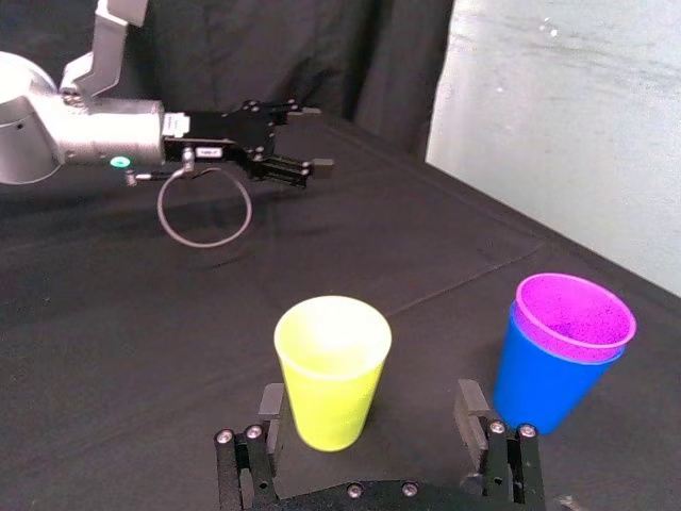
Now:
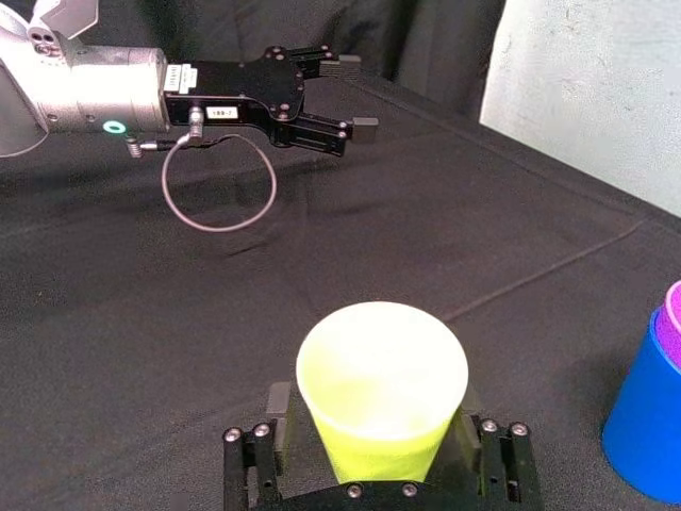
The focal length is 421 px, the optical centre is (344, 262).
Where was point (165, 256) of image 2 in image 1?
[154, 268]
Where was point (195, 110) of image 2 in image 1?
[187, 150]
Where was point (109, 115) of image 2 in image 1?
[117, 152]
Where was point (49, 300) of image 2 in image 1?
[55, 304]
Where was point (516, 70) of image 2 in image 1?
[458, 115]
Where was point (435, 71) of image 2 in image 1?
[388, 114]
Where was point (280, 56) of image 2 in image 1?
[255, 108]
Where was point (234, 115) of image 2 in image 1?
[218, 154]
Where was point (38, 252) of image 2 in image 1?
[40, 265]
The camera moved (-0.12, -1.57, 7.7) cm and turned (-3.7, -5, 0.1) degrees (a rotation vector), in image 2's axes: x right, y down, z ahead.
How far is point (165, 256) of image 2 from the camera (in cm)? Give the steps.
Same point in image 1: (154, 268)
Lens distortion: small
Corrected for the turn = (154, 268) rotated by (3.7, 5, -0.1) degrees = (196, 241)
Disparity in x = 196 - 165 = 31 px
Pixels from centre = 196 - 344 = -148 px
Depth = (focal length × move right - pixels from centre × move ahead) / disparity = (421 × (-0.12) - (-148) × 7.7) / 31 = (-50.52 - (-1139.6)) / 31 = 1089.08 / 31 = 35.1 cm
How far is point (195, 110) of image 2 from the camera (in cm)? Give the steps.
Same point in image 1: (187, 150)
Lens distortion: small
Corrected for the turn = (187, 150) rotated by (3.7, 5, -0.1) degrees = (225, 124)
Disparity in x = 225 - 195 = 30 px
Pixels from centre = 225 - 344 = -119 px
Depth = (focal length × move right - pixels from centre × move ahead) / disparity = (421 × (-0.12) - (-119) × 7.7) / 30 = (-50.52 - (-916.3)) / 30 = 865.78 / 30 = 28.9 cm
